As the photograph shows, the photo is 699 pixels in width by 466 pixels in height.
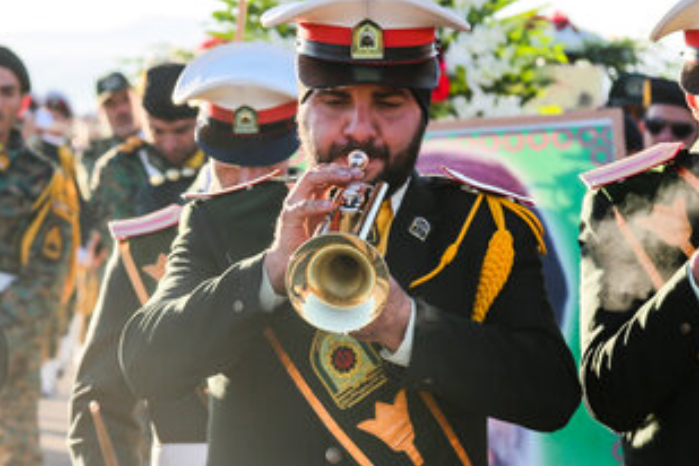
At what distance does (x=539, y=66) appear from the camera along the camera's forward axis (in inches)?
277

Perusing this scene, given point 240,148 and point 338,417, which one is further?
point 240,148

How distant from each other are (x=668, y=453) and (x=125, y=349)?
47.4 inches

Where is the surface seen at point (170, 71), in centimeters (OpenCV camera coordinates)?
(-80, -73, 835)

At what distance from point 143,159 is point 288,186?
240 inches

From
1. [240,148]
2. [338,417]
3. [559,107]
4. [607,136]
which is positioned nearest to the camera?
[338,417]

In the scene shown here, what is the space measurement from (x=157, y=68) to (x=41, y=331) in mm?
1466

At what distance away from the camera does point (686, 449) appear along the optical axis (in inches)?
160

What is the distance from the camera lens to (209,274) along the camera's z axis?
4055 mm

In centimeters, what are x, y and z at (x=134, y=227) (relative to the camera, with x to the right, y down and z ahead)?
(-63, -2, 542)

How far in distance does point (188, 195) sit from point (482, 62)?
9.00 ft

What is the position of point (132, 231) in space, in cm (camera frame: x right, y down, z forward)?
(-64, 0, 542)

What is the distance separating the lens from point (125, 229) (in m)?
5.43

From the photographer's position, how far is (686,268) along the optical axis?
156 inches

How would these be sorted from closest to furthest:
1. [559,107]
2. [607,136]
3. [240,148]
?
1. [240,148]
2. [607,136]
3. [559,107]

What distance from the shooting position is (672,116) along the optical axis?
839 centimetres

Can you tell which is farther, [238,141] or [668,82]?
[668,82]

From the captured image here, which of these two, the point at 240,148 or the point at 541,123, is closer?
the point at 240,148

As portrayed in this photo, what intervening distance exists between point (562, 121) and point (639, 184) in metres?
2.33

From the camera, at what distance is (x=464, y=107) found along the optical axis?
6.93 m

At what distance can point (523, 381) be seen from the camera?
3752mm

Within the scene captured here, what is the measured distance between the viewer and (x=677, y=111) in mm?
8384

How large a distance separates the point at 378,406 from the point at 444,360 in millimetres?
217
